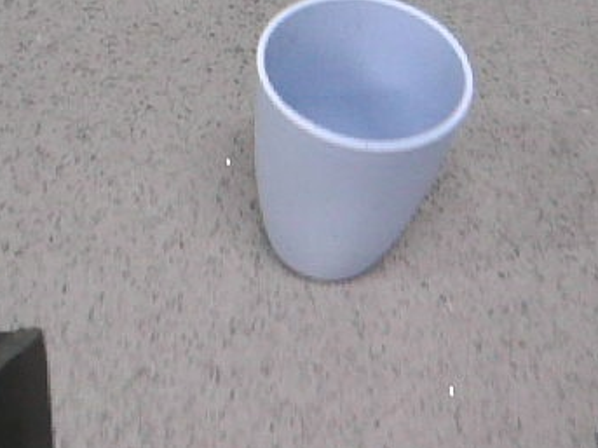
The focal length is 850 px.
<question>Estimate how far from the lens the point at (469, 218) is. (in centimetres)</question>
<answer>40.0 centimetres</answer>
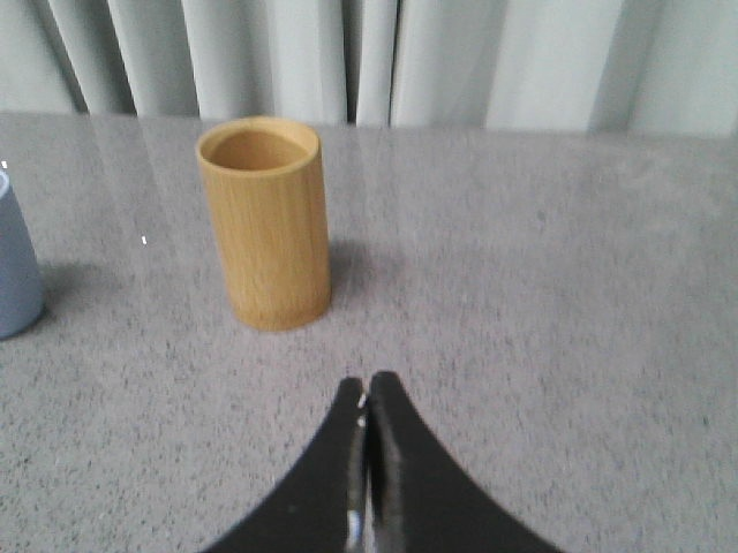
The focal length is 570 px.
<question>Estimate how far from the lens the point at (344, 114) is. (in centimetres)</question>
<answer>71.1 centimetres</answer>
